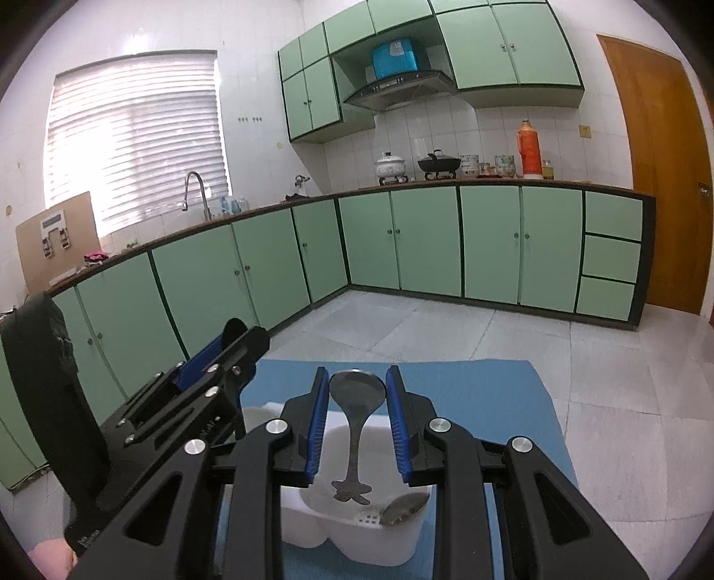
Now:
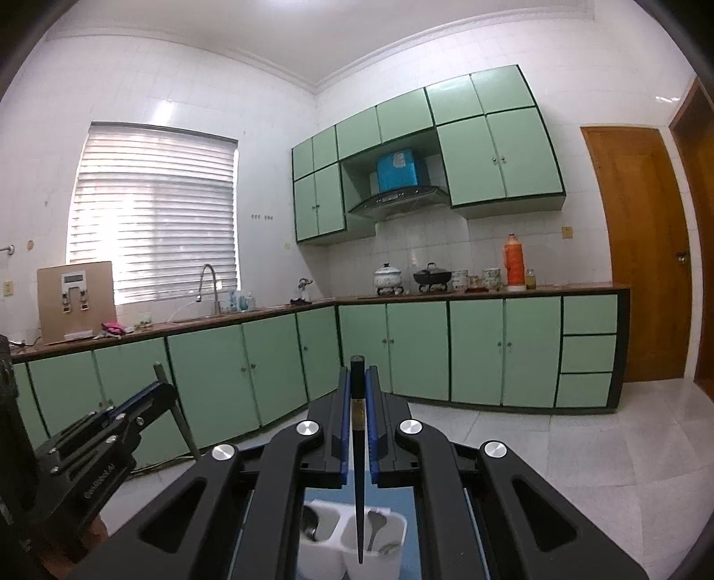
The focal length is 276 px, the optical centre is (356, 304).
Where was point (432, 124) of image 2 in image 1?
[430, 12]
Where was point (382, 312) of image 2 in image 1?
[386, 201]
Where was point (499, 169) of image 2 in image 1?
[509, 56]
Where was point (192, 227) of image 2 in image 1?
[174, 140]
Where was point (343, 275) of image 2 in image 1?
[342, 171]
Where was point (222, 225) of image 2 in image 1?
[207, 133]
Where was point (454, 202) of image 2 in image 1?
[460, 86]
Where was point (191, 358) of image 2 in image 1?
[179, 269]
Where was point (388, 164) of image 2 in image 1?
[385, 54]
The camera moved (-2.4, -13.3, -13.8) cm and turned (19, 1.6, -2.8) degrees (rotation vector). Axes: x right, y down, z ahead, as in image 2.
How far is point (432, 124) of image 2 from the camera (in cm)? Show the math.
Same point in image 1: (430, 12)
Lens distortion: too large to triangulate
Depth by eye: about 164.0 cm
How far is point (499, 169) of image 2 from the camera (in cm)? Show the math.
Same point in image 1: (509, 56)
Lens distortion: too large to triangulate
Depth by eye: about 142.9 cm
